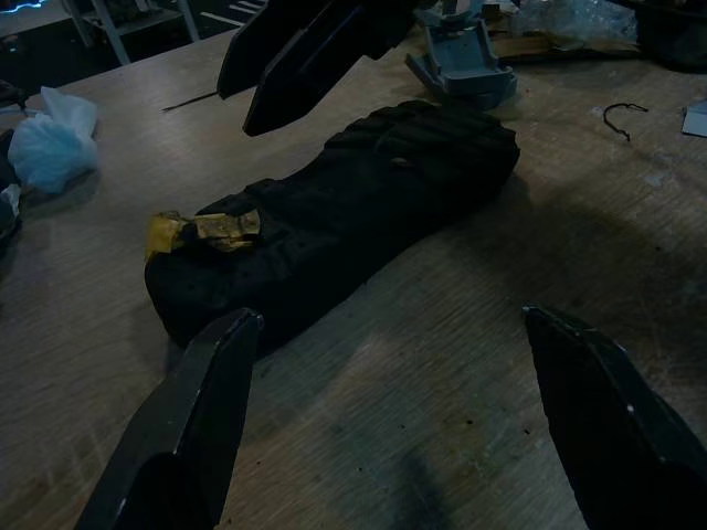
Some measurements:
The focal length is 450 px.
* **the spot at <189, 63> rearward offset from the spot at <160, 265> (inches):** 12.2
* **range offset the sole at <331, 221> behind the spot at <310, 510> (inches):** 2.2
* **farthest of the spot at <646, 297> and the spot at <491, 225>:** spot at <491, 225>
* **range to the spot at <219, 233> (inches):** 7.2
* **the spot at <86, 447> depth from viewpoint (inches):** 6.9
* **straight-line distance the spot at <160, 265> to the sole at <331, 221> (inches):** 2.8
